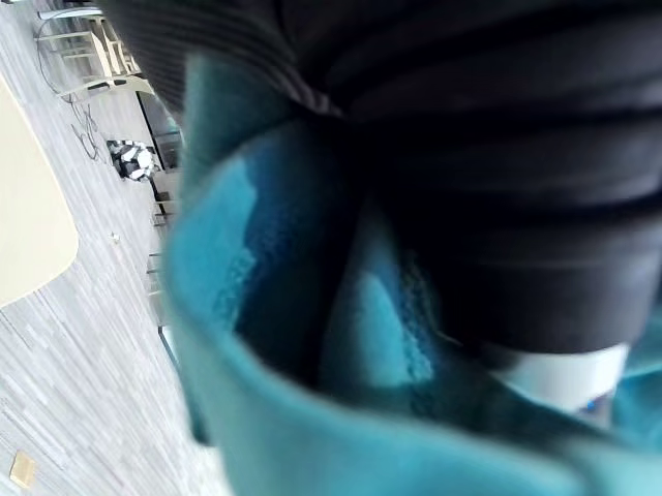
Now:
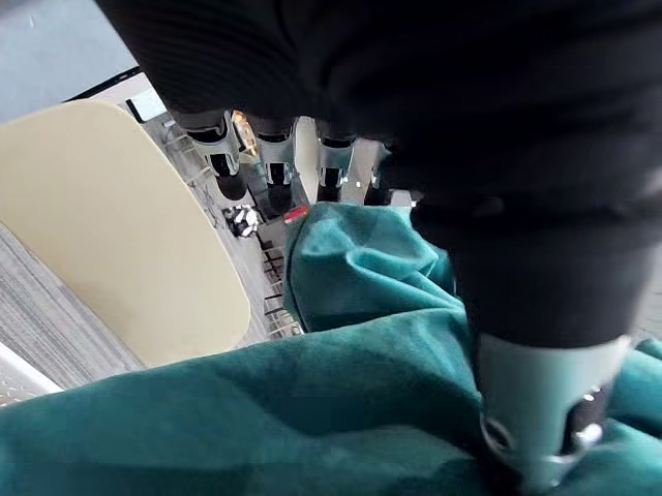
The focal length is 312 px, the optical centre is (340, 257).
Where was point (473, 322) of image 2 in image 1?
on the gripper
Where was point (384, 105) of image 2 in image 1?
on the gripper
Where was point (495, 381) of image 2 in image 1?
on the gripper
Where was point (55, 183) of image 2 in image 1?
out of view
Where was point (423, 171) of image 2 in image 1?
on the gripper
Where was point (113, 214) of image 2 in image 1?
out of view
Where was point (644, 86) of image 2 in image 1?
on the gripper
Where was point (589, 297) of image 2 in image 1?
on the gripper
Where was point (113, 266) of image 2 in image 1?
out of view
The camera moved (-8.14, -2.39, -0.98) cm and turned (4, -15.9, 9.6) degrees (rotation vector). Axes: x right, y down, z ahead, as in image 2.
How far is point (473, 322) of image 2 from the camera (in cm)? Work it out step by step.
Same point in image 1: it moves with the camera, so can't triangulate
Depth ≈ 6.9 cm
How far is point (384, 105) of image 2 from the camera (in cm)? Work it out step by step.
Same point in image 1: it moves with the camera, so can't triangulate
Depth ≈ 5.6 cm
